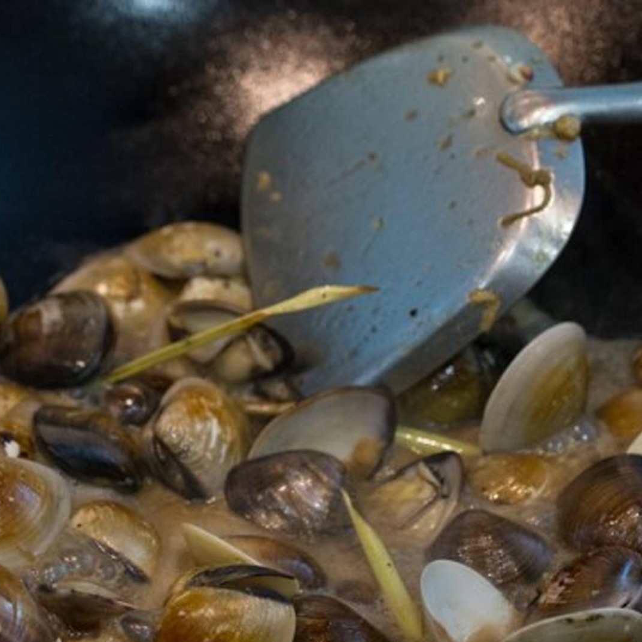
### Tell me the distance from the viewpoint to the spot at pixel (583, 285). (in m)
0.658 m

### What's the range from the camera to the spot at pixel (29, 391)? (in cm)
63.7 cm

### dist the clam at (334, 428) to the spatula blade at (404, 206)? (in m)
0.076 m

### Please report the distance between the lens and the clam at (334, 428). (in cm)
59.9 cm

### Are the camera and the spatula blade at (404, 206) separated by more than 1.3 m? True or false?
false

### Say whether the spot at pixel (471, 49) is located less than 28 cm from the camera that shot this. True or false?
false

